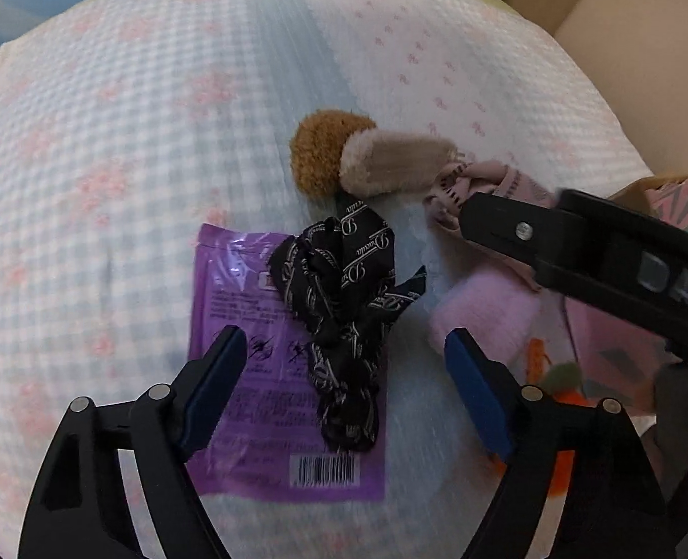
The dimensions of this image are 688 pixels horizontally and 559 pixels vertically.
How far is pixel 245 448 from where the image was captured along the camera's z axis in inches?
5.19

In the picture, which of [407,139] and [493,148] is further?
[493,148]

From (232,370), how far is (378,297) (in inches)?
2.88

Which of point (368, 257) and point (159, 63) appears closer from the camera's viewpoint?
point (368, 257)

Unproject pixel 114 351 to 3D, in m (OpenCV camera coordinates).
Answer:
(-0.126, 0.041, 0.132)

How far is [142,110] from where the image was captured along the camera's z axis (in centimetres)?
17.8

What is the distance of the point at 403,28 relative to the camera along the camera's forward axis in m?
0.295

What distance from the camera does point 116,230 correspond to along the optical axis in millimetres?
150

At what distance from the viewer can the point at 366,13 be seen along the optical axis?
292mm

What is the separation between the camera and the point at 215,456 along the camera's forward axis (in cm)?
12.7

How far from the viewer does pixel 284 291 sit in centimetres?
14.9

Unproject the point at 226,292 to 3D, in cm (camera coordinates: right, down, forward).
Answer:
(-6.2, 0.7, 15.3)

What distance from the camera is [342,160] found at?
0.161m

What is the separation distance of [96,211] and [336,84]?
0.214 metres

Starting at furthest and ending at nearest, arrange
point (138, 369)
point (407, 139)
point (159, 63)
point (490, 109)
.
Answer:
point (490, 109)
point (159, 63)
point (407, 139)
point (138, 369)

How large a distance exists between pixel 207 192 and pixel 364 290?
115 millimetres

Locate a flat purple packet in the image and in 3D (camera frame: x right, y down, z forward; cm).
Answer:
(272, 394), at (-3.5, 5.6, 14.0)

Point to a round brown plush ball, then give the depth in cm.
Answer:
(319, 152), 16.0 cm

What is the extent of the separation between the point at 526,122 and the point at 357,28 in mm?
229
